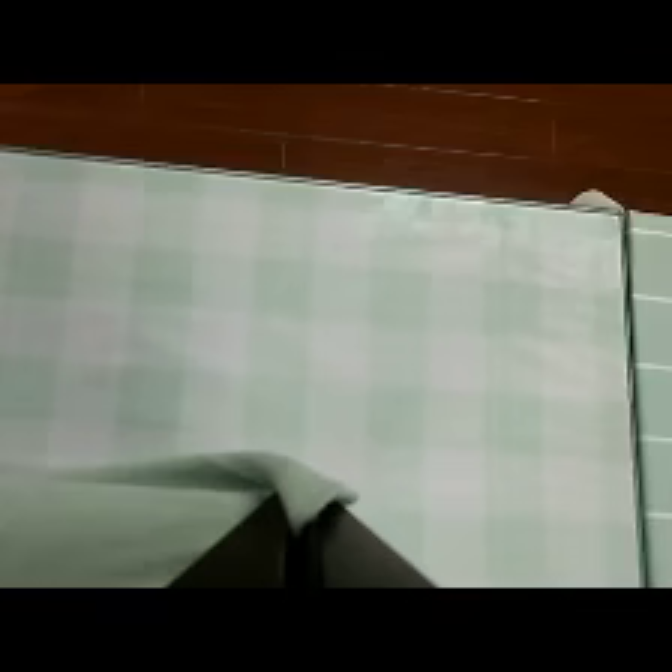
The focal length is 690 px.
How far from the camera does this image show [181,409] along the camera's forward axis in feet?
1.459

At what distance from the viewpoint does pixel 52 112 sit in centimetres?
118.4

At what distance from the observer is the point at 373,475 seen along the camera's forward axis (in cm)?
45.0

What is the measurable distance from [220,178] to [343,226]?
0.306 ft

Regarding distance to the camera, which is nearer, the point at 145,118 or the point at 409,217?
the point at 409,217

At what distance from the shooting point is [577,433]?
1.550ft

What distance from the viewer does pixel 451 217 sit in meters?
0.498

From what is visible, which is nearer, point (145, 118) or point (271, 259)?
point (271, 259)

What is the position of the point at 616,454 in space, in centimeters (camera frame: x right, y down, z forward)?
(22.2, 5.6, 47.2)

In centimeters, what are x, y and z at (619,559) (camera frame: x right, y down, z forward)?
(21.5, 12.2, 45.4)

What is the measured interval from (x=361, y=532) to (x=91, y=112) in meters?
1.200

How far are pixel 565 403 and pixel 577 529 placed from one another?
8.5 cm

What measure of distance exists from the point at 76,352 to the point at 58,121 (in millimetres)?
885

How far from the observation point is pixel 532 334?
19.10 inches

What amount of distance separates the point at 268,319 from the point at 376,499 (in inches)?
5.50

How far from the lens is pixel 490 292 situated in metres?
0.489

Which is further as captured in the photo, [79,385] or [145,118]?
[145,118]

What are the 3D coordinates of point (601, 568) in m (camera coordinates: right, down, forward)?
(0.202, 0.127, 0.450)

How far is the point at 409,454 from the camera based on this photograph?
45.6 centimetres

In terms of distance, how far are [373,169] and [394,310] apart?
0.836m

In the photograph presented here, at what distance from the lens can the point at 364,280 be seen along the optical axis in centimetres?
48.1
